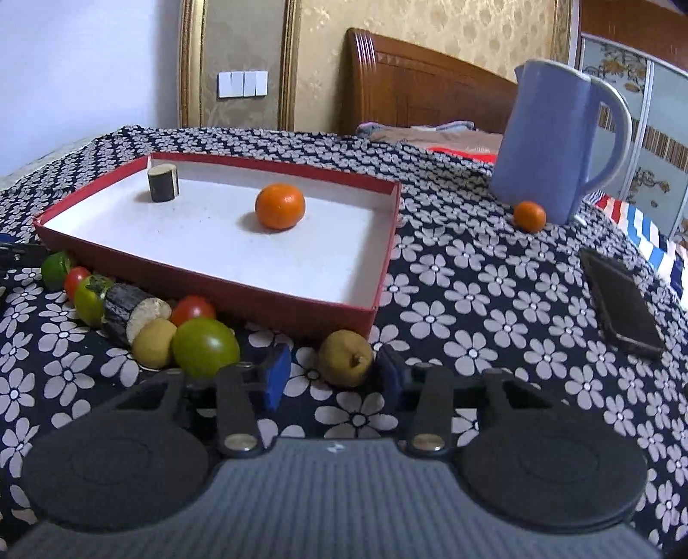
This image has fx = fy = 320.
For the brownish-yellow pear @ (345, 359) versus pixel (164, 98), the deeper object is pixel (164, 98).
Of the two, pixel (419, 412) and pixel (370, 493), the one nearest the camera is pixel (370, 493).
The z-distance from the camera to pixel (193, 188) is 335 mm.
